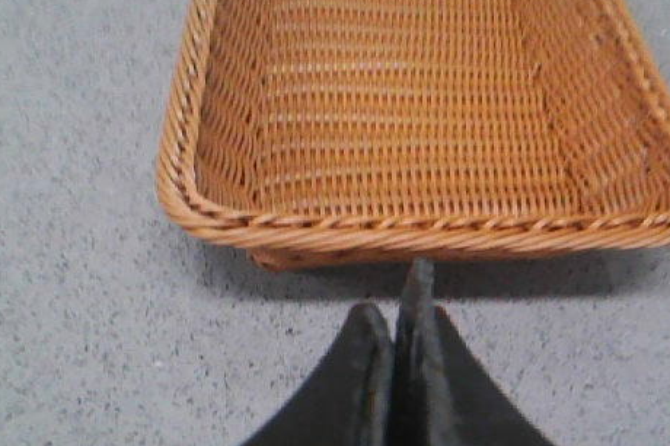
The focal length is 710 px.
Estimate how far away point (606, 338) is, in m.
0.340
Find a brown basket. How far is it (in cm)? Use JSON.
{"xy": [418, 73], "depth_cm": 43.4}
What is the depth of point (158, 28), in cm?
46.1
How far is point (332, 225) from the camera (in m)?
0.285
